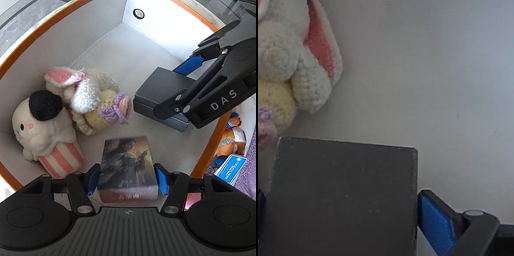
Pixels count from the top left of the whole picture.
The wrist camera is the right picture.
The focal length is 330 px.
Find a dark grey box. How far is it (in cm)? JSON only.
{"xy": [343, 200], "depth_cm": 12.9}
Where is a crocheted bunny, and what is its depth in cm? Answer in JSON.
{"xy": [269, 51], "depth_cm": 16.0}
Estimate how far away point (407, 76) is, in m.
0.20
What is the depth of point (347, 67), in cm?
21.2
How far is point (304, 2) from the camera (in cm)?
19.7
